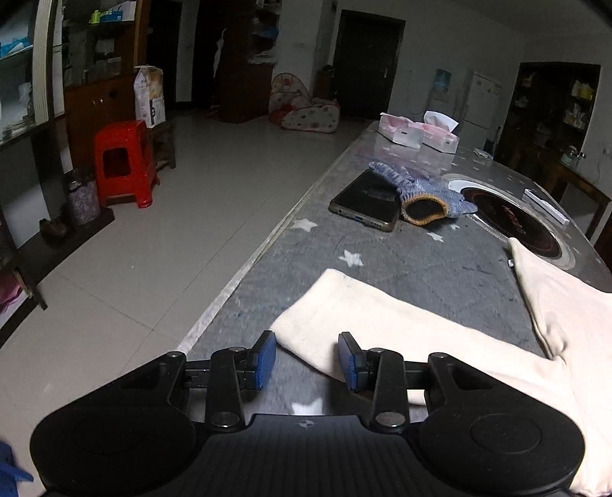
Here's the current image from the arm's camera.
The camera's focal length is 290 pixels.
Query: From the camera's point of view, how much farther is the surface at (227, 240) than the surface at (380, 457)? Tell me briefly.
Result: That's about 1.32 m.
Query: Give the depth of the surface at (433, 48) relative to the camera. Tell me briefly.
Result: The camera is 3.21 m from the surface at (433, 48).
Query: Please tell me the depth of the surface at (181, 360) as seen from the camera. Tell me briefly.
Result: That's 0.09 m.
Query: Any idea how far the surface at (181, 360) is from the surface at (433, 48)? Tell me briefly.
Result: 5.18 m
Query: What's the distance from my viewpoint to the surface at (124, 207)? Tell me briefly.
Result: Somewhere near 1.50 m.
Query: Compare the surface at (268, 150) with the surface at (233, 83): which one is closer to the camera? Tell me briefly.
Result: the surface at (268, 150)
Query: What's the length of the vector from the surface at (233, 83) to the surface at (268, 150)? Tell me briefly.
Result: It's about 1.50 m.
